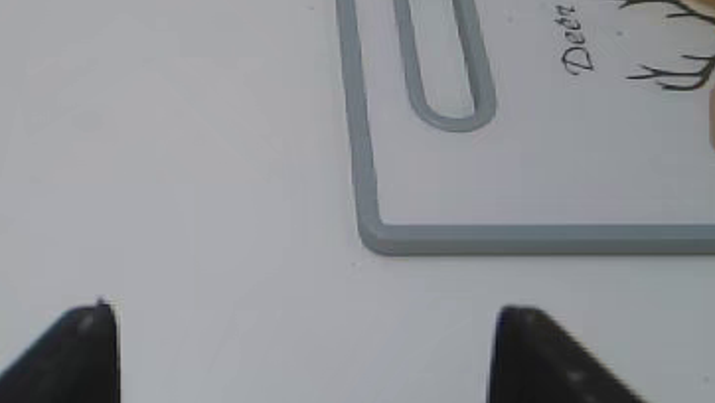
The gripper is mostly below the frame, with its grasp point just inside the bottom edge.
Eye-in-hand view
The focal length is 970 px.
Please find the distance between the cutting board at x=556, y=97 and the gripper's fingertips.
34.7 cm
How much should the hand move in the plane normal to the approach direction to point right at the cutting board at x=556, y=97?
11.8 cm to the right, then 7.2 cm down
